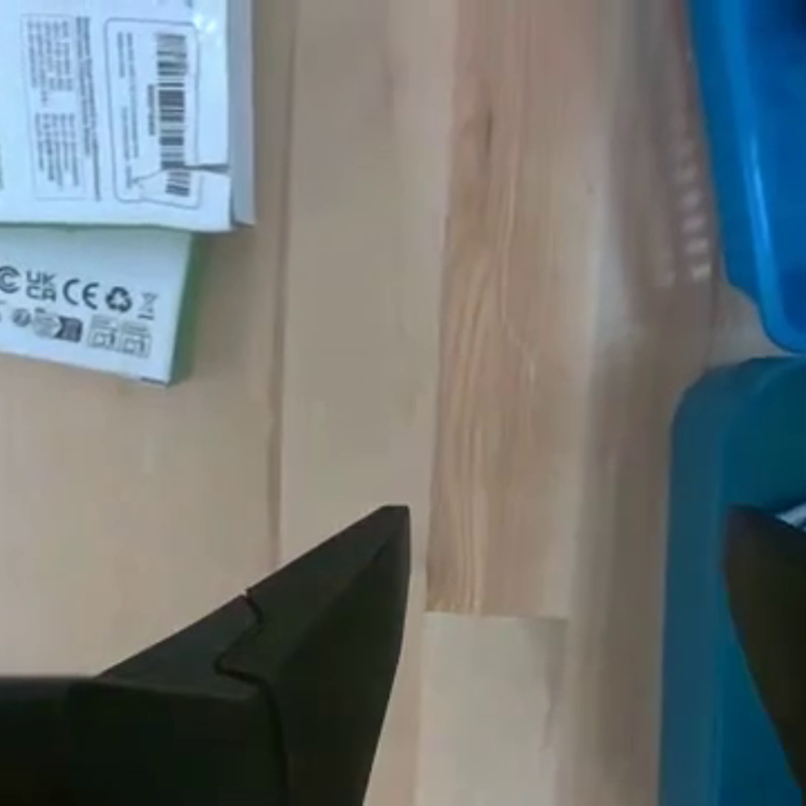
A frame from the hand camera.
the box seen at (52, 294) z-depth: 18.9 centimetres
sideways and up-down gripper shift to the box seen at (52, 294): left by 12.8 centimetres, up by 1.7 centimetres
